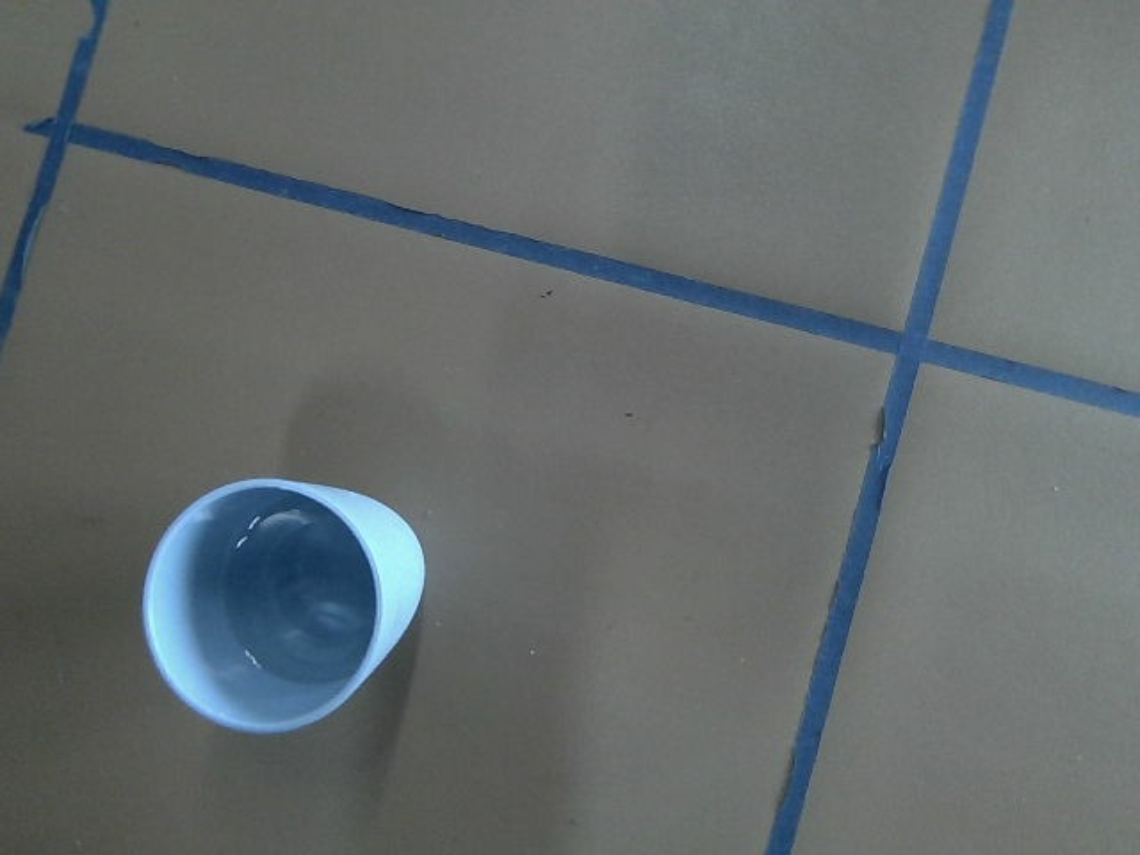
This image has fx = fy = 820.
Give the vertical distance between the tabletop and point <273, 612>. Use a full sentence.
Measured up from the tabletop, point <273, 612> is at 3.1 centimeters.
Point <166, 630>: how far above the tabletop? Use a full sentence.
Point <166, 630> is 9.8 centimeters above the tabletop.
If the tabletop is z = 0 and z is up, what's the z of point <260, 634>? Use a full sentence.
Measured up from the tabletop, point <260, 634> is at 4.8 centimeters.
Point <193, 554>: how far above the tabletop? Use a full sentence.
Measured up from the tabletop, point <193, 554> is at 8.5 centimeters.
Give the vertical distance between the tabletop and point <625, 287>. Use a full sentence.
Relative to the tabletop, the height of point <625, 287> is 0.0 centimeters.
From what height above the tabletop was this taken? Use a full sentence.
The lens's height over the tabletop is 36.1 centimeters.
